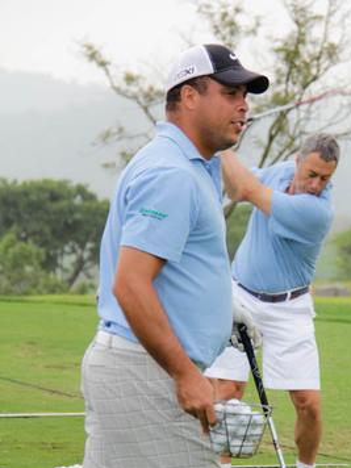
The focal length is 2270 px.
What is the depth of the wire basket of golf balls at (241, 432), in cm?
657.3
